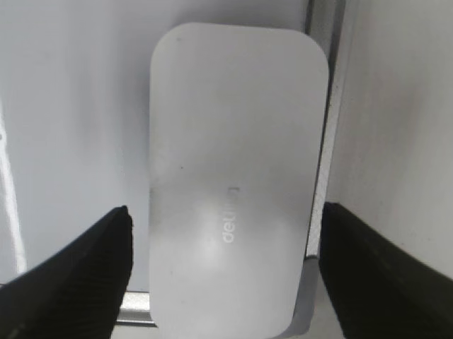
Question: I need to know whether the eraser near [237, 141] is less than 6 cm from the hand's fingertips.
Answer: yes

